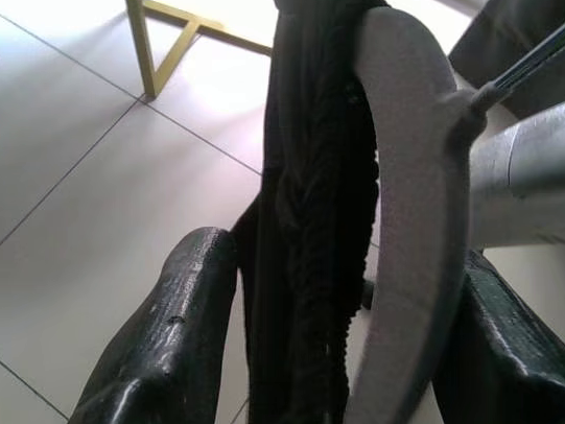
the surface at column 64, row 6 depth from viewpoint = 102.9 cm.
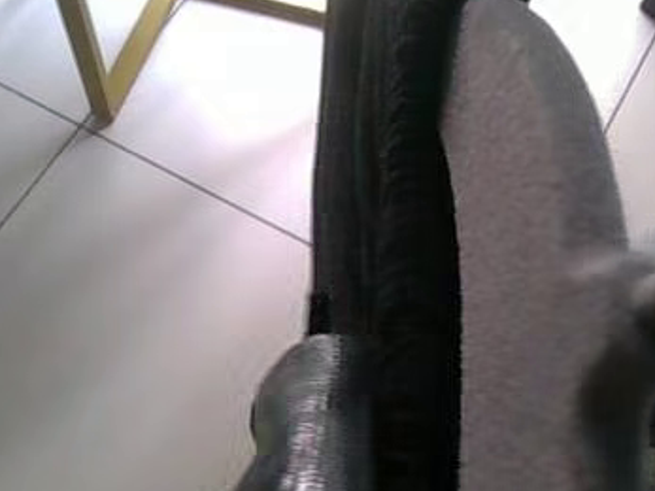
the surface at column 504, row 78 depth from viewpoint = 7.8 cm.
